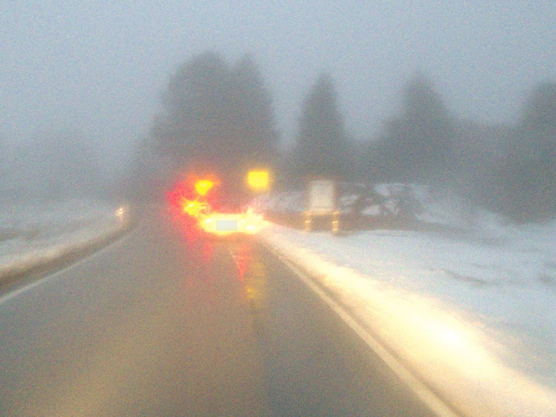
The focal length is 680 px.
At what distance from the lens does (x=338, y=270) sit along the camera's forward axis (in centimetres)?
1349

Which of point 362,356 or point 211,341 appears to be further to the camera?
point 211,341

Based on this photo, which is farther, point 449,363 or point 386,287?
point 386,287

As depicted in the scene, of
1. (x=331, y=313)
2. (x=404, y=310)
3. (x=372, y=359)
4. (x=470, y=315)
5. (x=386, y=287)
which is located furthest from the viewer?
(x=386, y=287)

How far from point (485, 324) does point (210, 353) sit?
120 inches

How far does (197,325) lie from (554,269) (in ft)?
40.7

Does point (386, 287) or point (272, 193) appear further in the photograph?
point (272, 193)

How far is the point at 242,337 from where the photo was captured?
24.9 feet

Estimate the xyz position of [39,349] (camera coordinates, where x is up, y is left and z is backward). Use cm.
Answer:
(-136, 241, -674)

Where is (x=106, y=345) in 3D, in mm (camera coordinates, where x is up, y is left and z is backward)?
(-1376, 1812, -7073)

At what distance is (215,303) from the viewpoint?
1007 centimetres

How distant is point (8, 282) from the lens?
40.0ft

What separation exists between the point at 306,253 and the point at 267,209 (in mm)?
17269

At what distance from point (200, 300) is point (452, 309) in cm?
368

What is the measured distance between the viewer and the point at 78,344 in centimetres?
716

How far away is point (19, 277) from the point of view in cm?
1313

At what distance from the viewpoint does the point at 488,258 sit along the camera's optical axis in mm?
20484

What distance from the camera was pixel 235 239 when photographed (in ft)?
78.5

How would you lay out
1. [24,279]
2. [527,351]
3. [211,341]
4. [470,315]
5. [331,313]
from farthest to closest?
[24,279] → [331,313] → [470,315] → [211,341] → [527,351]

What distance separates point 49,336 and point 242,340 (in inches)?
84.7

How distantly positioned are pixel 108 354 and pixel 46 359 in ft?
1.99

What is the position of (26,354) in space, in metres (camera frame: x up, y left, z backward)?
(-1.39, 2.50, -6.65)

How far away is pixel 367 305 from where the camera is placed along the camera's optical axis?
10005 mm
